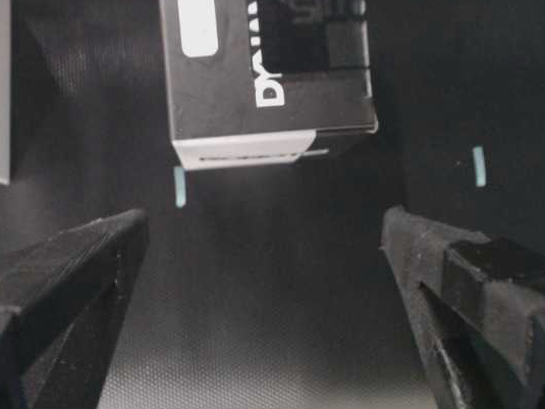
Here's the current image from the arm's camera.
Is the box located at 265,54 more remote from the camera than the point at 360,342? No
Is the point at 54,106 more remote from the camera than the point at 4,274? Yes
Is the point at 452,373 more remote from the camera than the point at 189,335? No
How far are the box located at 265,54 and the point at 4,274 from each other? Approximately 8.7 centimetres
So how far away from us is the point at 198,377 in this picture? Approximately 20.9 centimetres
